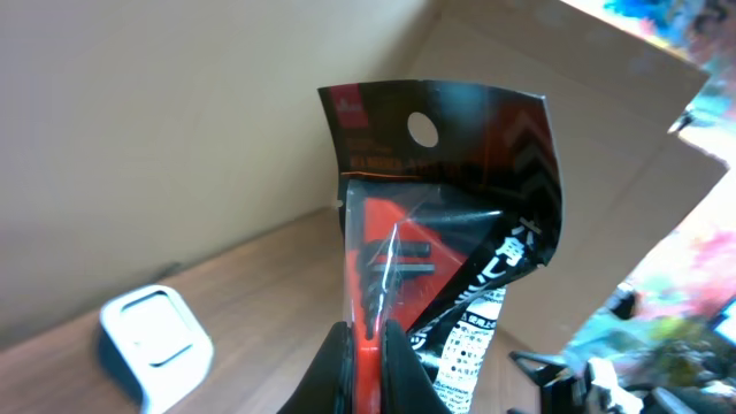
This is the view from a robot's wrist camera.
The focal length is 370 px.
the surface at (273, 224) to the surface at (22, 32) depth separation: 25 in
the surface at (273, 77) to the surface at (64, 74) depth separation: 10 in
distance camera to the surface at (466, 22): 39 in
measured depth of the surface at (422, 62): 41 in
est. distance the surface at (64, 74) to the surface at (466, 22): 37 in
d(the surface at (273, 224), the surface at (273, 77)): 17 in
viewer distance to the surface at (418, 46): 41 in
